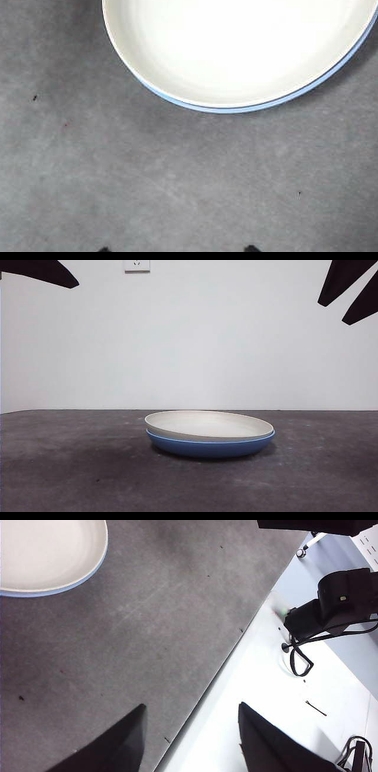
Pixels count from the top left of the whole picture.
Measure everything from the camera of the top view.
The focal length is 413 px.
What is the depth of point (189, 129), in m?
0.31
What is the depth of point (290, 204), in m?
0.28
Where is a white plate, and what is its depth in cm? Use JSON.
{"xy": [242, 17], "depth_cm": 31.7}
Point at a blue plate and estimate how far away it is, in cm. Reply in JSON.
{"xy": [247, 108], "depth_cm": 28.8}
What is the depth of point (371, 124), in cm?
27.4
